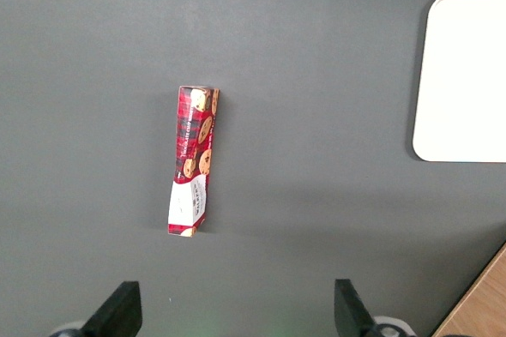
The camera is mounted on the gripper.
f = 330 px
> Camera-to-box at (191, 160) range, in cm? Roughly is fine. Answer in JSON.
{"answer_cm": 51}
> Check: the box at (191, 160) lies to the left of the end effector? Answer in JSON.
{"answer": true}
